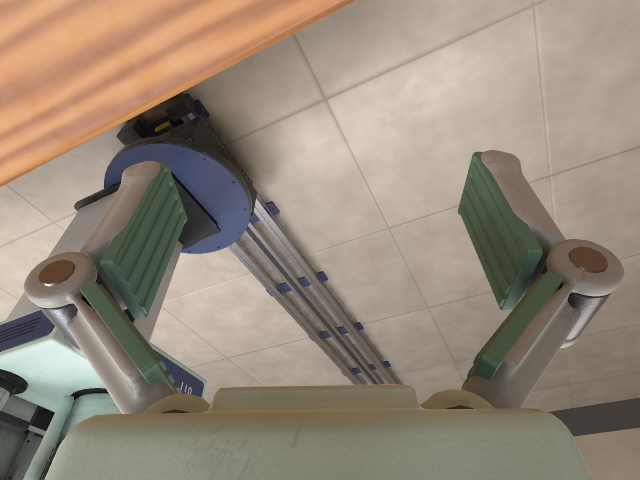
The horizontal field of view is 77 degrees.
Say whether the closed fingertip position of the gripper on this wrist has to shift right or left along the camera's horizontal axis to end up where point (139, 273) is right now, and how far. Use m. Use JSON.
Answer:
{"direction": "left", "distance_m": 0.049}

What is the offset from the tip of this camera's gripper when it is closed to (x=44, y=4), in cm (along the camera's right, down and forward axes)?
(-25.2, -19.7, 23.2)

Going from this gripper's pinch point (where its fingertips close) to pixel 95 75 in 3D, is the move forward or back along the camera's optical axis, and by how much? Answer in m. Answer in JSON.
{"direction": "forward", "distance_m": 0.277}

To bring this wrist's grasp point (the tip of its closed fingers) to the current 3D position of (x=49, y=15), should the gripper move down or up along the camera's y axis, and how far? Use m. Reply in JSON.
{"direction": "up", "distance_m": 0.191}

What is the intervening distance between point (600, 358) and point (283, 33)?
2.707 metres

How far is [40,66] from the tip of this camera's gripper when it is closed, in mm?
423

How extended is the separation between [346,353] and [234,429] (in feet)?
7.536

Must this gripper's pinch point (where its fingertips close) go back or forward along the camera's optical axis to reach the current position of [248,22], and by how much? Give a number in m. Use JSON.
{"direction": "forward", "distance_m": 0.241}

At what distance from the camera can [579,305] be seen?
9.0cm

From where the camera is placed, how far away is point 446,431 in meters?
0.053

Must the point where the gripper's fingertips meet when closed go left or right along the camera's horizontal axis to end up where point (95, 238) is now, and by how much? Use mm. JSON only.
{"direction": "left", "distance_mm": 58}

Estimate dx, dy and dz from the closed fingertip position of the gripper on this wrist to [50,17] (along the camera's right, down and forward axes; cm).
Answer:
(-25.2, -19.0, 23.9)

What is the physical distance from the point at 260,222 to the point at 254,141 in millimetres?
367

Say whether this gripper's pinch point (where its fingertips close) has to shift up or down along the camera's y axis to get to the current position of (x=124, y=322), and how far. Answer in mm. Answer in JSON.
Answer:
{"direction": "down", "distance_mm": 36}

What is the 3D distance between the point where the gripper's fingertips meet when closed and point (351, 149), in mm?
1260

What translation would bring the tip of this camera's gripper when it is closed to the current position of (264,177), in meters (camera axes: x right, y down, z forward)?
(-0.200, -0.207, 1.307)

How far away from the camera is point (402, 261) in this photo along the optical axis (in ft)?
5.750

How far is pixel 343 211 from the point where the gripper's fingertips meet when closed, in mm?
1423

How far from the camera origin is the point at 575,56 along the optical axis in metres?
1.137

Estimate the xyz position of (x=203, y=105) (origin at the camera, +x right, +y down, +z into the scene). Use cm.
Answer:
(-36.3, -41.9, 124.9)
